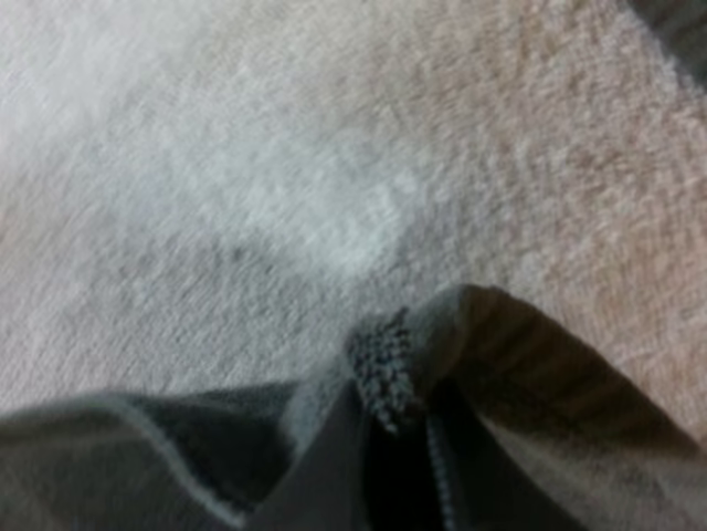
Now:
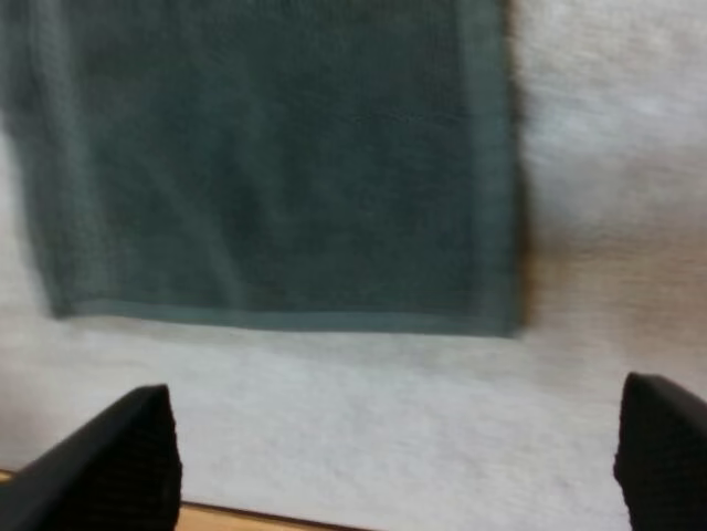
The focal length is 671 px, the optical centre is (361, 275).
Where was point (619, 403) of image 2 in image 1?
out of view
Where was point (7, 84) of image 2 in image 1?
out of view
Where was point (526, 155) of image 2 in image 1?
out of view
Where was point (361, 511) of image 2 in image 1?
out of view
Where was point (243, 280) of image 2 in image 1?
out of view
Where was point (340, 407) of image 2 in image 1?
out of view
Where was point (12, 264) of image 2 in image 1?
out of view
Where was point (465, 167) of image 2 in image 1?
out of view
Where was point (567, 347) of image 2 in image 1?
out of view
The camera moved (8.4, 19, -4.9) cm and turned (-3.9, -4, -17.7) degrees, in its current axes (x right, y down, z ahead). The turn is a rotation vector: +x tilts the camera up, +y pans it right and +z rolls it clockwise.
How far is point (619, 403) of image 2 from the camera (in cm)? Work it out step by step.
Same point in image 1: out of view, so can't triangulate
Estimated depth ~ 21.9 cm
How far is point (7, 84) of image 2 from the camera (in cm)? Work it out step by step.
Same point in image 1: out of view, so can't triangulate
Estimated depth ~ 36.6 cm
